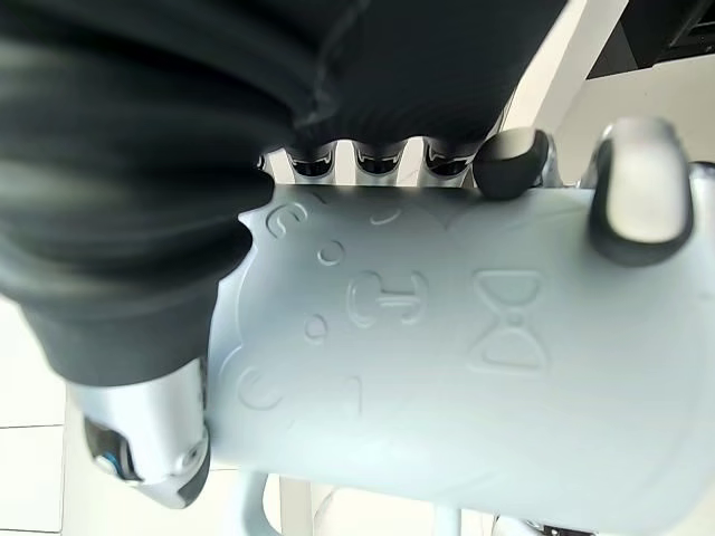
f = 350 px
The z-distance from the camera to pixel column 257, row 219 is 9.5 cm.
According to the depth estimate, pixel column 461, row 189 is 10.5 cm from the camera.
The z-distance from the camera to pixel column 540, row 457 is 8.7 cm.
